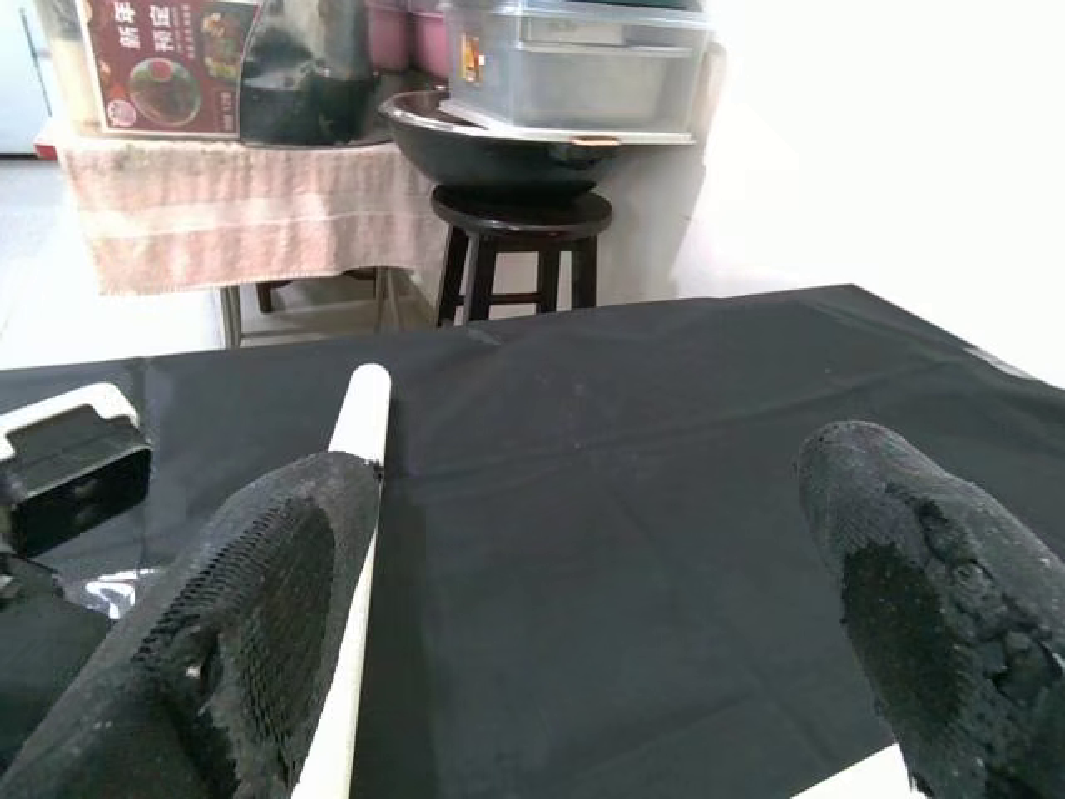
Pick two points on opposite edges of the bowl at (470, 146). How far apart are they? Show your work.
Actual size: about 28.2 cm
Edges: (386, 118), (593, 187)
Size in the image = sqrt((593 - 386)^2 + (187 - 118)^2) = 218 px
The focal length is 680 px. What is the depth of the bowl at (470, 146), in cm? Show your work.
Distance = focal length * actual size / size in the image = 680 * 28.2 / 218 = 88.0 cm
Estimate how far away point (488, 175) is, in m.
0.838
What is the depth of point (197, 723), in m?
0.059
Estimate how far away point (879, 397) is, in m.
0.534
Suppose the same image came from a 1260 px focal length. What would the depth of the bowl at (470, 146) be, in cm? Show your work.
Distance = focal length * actual size / size in the image = 1260 * 28.2 / 218 = 163.0 cm
